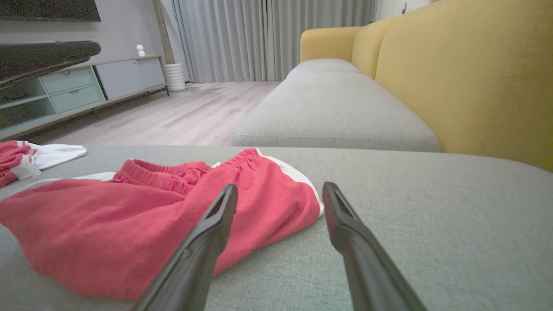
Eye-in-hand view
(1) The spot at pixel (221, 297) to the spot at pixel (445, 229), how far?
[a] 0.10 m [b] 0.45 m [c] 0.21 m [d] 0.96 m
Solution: c
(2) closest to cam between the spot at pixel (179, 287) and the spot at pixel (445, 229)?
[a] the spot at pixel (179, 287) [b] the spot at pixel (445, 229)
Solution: a
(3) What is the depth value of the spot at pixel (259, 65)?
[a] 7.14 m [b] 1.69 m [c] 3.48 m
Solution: c
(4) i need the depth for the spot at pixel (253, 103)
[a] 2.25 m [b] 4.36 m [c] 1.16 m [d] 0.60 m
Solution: a
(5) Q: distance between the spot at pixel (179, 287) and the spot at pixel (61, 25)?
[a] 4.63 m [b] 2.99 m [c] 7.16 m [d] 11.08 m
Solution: b
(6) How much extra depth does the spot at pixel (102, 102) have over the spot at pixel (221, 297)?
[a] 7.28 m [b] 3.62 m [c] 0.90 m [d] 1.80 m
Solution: d
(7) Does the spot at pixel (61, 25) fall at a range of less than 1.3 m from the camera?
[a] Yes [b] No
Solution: b
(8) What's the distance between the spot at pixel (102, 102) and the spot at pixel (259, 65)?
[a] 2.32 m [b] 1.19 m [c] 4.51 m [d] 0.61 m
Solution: a
